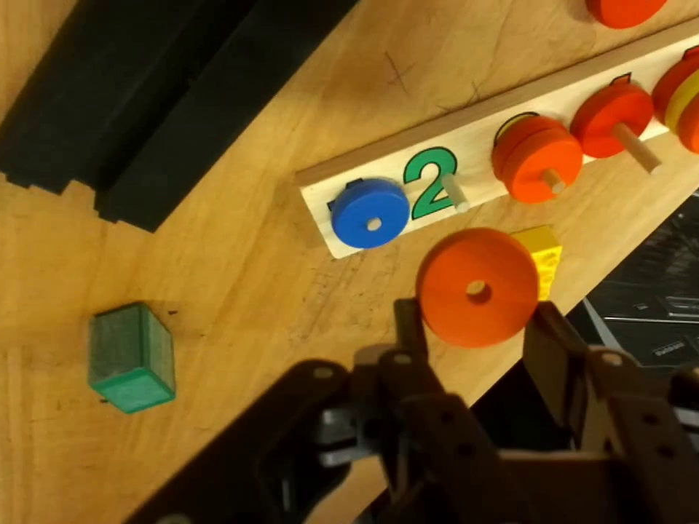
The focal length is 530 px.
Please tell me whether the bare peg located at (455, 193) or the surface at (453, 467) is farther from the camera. the bare peg located at (455, 193)
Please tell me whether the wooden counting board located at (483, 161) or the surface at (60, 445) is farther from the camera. the surface at (60, 445)
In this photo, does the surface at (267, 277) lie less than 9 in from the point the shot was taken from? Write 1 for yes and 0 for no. 0
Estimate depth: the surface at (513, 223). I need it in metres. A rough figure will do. 0.31 m
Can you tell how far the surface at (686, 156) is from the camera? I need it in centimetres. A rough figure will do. 31 cm
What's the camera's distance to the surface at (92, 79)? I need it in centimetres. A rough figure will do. 18 cm
